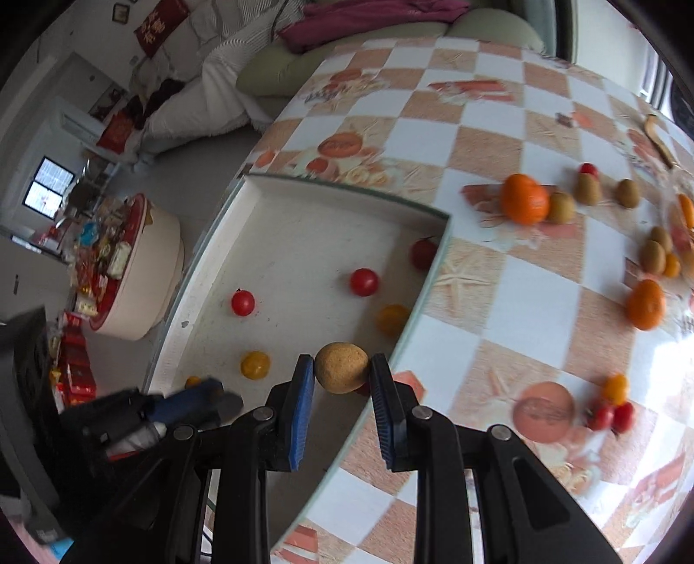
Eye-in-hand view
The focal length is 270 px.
distant one of the orange @ (524, 198), the tan round fruit @ (342, 368) = The orange
the surface at (171, 156) or the surface at (484, 237) in front = The surface at (484, 237)
closer: the checkered tablecloth @ (499, 304) or the surface at (175, 138) = The checkered tablecloth @ (499, 304)
depth to the surface at (413, 212) = 171 mm
farther from lens, the surface at (165, 268) or the surface at (256, 383) = The surface at (165, 268)
